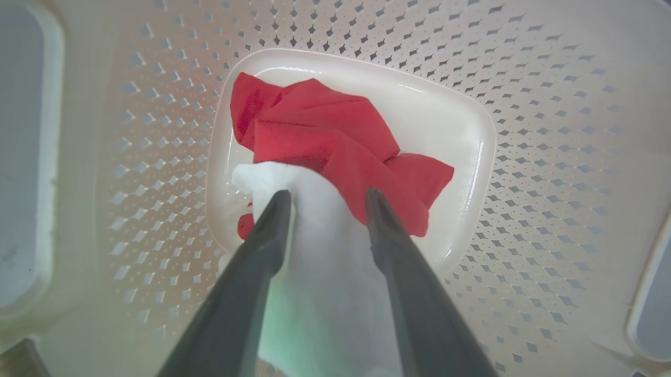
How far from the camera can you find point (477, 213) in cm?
26.4

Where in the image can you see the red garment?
(324, 130)

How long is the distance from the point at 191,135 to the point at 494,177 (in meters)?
0.266

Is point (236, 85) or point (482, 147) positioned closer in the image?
point (236, 85)

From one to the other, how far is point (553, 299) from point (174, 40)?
289 mm

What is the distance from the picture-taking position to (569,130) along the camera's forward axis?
0.186m

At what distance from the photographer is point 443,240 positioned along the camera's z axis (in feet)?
0.896

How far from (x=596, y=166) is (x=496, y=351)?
0.149 metres

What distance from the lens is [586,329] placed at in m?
0.159

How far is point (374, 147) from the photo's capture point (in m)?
0.200

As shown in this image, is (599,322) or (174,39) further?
(599,322)

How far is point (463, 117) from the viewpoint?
0.801 feet

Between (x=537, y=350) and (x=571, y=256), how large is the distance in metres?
0.071

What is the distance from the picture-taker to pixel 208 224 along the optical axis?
21.2 cm

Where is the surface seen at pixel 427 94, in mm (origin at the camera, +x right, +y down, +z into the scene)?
(85, -80, 235)

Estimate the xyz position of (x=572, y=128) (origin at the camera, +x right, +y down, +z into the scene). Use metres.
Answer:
(0.173, -0.039, 0.182)

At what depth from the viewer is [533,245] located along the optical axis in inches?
8.23
